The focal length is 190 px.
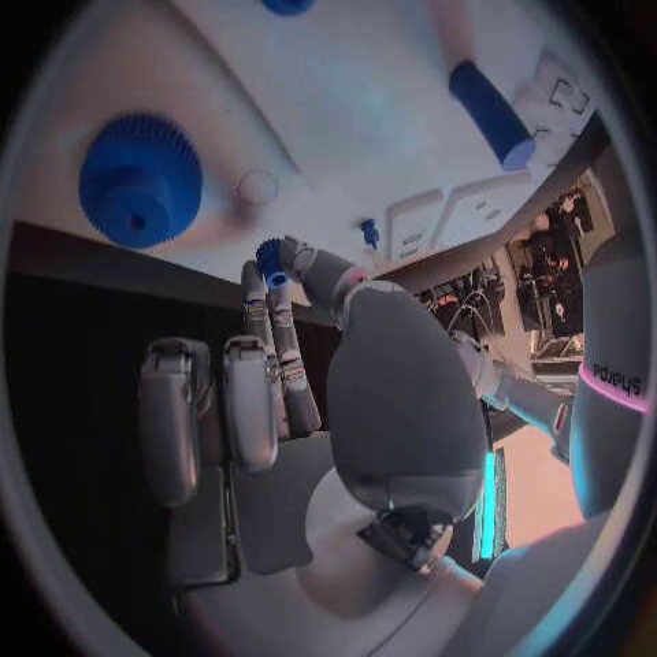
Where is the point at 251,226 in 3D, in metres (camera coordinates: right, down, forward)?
(-0.052, -0.058, 0.118)

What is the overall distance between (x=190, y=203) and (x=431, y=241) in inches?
10.14

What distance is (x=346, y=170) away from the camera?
0.093 meters

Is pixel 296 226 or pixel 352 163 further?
pixel 296 226

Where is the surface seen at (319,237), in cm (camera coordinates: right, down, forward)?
(-0.4, -6.6, 15.9)

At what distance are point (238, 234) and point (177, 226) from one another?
0.059 meters

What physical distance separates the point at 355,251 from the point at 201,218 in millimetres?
157

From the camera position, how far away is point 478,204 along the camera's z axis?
0.447ft

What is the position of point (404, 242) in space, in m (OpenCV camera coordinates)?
(0.093, -0.080, 0.193)

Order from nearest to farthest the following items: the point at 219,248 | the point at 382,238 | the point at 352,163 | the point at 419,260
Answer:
1. the point at 352,163
2. the point at 219,248
3. the point at 382,238
4. the point at 419,260

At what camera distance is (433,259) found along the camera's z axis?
298 millimetres

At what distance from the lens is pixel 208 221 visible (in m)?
0.098

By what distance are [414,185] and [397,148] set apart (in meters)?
0.047

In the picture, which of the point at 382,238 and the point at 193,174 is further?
the point at 382,238

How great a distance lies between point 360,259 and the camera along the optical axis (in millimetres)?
226

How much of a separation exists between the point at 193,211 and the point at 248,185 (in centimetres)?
3.3

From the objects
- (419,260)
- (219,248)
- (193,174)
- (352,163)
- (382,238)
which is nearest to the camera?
(193,174)

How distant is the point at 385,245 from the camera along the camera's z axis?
20.6 cm

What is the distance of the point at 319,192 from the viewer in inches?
4.28

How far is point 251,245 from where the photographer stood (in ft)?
0.454

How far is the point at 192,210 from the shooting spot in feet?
0.221

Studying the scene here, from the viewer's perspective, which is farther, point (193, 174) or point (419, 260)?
point (419, 260)
